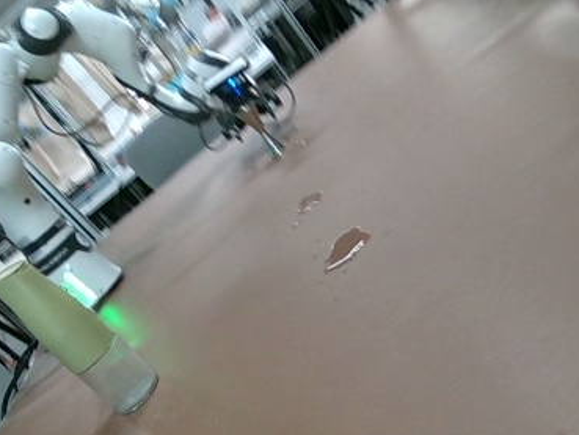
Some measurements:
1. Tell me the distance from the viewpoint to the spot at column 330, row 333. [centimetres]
60.8 centimetres
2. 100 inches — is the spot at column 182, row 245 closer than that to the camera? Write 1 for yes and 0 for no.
1
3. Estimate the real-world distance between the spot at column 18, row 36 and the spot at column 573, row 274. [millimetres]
1133 millimetres
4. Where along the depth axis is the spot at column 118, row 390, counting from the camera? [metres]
0.744 metres
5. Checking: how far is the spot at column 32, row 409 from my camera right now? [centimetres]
103.6 centimetres
